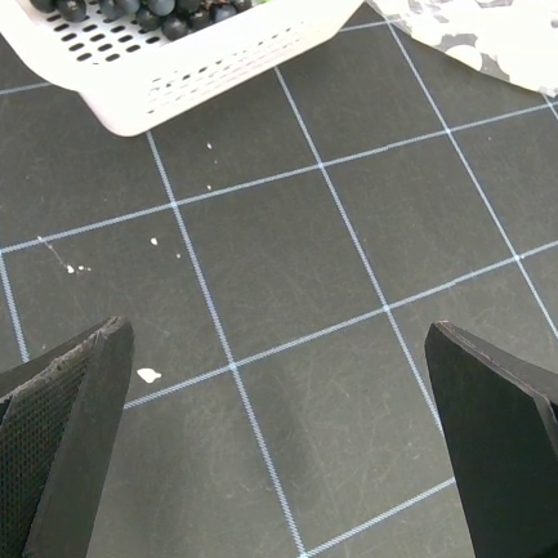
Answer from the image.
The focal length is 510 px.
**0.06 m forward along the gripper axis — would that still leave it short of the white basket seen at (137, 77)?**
yes

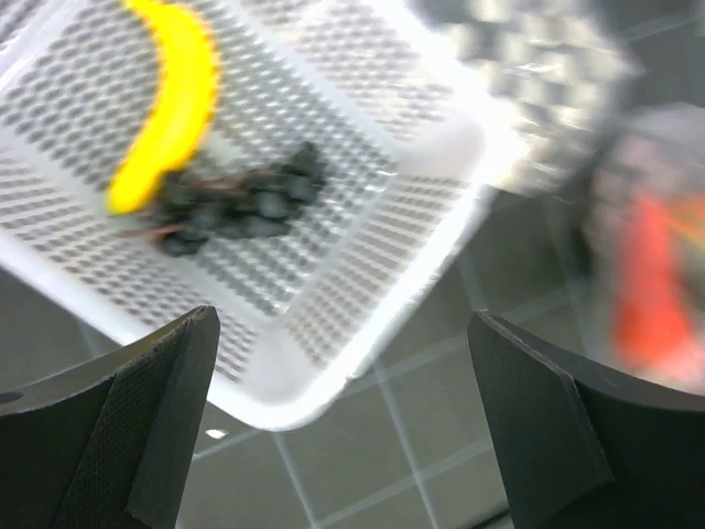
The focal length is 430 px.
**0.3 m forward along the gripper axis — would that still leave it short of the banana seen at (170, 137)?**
no

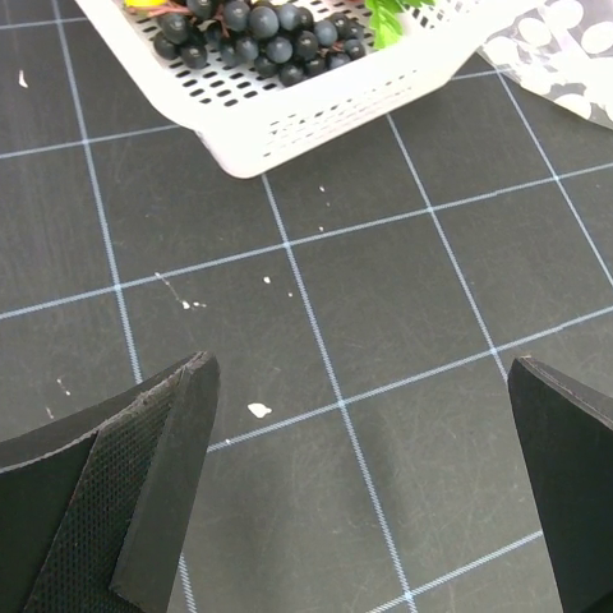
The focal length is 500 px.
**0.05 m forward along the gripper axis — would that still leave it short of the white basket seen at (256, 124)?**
yes

